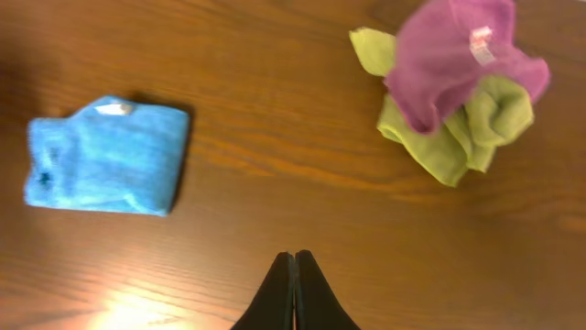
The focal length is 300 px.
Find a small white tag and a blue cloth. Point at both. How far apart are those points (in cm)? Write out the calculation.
Small white tag: pixel (116, 109), depth ≈ 32.8 cm
Blue cloth: pixel (106, 157), depth ≈ 31.8 cm
Difference in the image plane ≈ 5.3 cm
Depth difference = 32.8 - 31.8 = 1.0 cm
Straight-line distance = √(difference in the image plane² + depth difference²) = √(5.3² + 1.0²) = 5.4 cm
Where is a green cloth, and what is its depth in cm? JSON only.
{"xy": [493, 118], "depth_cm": 36.9}
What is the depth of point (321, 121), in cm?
38.9
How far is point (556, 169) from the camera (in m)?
0.40
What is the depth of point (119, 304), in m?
0.34
